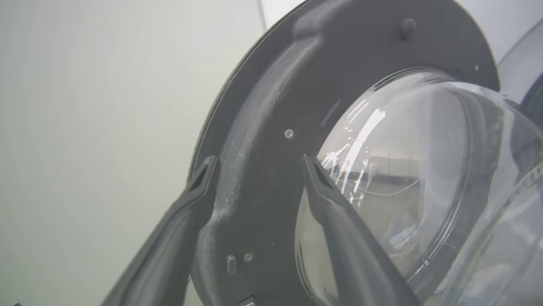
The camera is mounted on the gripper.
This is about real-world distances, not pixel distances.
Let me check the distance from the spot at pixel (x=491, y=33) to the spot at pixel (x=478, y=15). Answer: 3.5cm
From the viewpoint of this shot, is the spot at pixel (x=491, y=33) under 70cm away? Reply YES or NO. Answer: YES
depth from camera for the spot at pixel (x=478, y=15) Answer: 29.2cm
